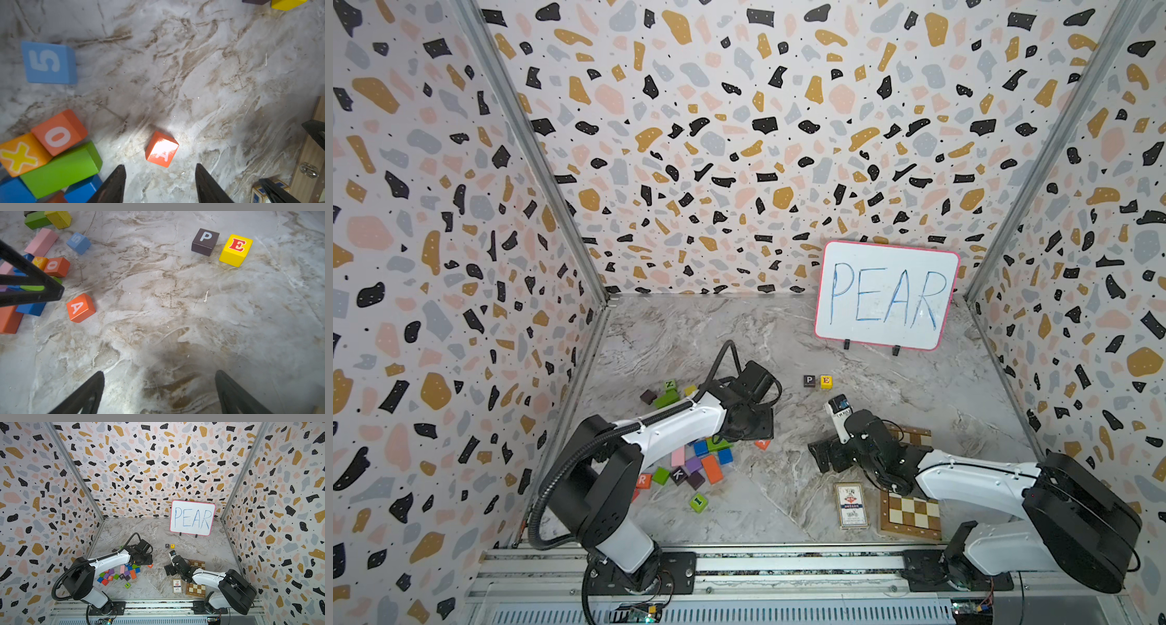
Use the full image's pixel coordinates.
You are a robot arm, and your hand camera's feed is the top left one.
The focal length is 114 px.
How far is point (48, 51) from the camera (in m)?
0.090
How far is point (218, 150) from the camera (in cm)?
16.6
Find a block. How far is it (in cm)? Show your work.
Pixel: (161, 149)
Edges: (149, 143), (174, 156)
Size in pixels = √((174 − 149)² + (156 − 143)²) = 28 px
True size ≈ 3.2 cm
Depth = focal length × true size / size in pixels = 114 × 3.2 / 28 = 13.0 cm
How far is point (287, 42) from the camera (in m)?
0.159
